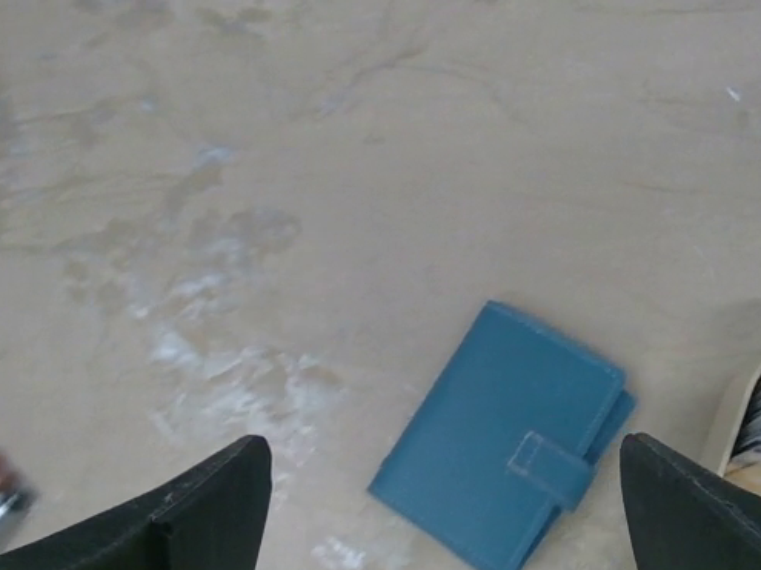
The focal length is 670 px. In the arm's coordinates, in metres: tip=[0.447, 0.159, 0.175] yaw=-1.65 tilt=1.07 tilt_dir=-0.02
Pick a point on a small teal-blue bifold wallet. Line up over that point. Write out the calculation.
Small teal-blue bifold wallet: at (526, 407)
Where the gripper would land: (486, 469)
Gap right in the picture ≈ 0.018 m
Gap up in the picture ≈ 0.027 m
Picture right, in the arm's axes = (cos(yaw), sin(yaw)) = (cos(-1.65), sin(-1.65)) = (-0.079, -0.997)
Picture up, in the arm's axes = (-sin(yaw), cos(yaw)) = (0.997, -0.079)
Move = gap right × picture right + gap up × picture up = 0.018 × (-0.079, -0.997) + 0.027 × (0.997, -0.079) = (0.025, -0.020) m
Target = tip + move = (0.447, 0.159) + (0.025, -0.020) = (0.472, 0.139) m
Distance to move = √(0.025² + (-0.020)²) = 0.032 m
Lined up before moving (within 0.02 m)? 0.032 ≥ 0.02, so no
